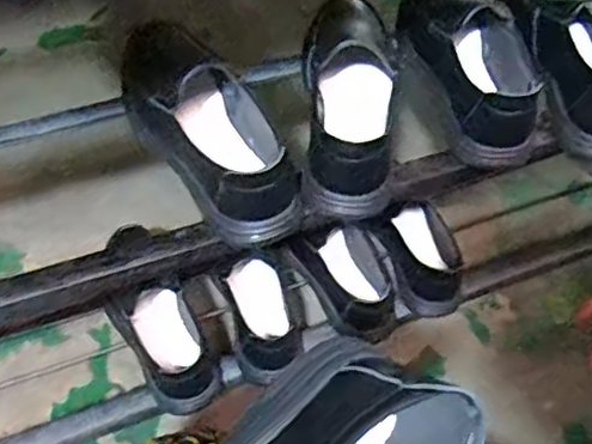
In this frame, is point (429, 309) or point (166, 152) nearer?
point (166, 152)

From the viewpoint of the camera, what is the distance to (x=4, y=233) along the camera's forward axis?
1063 millimetres

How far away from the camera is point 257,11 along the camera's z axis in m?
1.431

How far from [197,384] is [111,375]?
0.216 m

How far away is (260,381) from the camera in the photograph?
853mm

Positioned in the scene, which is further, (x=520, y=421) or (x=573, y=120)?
(x=520, y=421)

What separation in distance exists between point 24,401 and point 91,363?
95mm

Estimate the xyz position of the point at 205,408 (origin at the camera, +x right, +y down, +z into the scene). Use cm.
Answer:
(-11.1, 22.8, 86.3)

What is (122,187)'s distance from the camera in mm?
1096

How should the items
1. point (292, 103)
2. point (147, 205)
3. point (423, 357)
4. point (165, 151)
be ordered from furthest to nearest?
point (147, 205)
point (423, 357)
point (292, 103)
point (165, 151)

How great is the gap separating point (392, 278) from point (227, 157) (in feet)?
1.108

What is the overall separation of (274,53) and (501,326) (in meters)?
0.755

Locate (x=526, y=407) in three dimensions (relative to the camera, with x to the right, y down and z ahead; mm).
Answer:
(312, 250, 941)

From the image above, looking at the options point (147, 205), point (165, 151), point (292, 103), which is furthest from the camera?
point (147, 205)

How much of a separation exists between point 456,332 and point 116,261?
1.969 ft

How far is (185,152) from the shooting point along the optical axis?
0.620 m

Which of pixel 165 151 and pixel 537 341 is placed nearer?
pixel 165 151

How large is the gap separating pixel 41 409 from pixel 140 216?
316 millimetres

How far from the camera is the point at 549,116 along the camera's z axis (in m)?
0.707

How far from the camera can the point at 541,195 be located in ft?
3.809

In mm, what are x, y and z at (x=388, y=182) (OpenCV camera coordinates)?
(83, -36, 631)

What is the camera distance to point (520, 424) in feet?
3.032

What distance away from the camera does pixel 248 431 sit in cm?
38.2
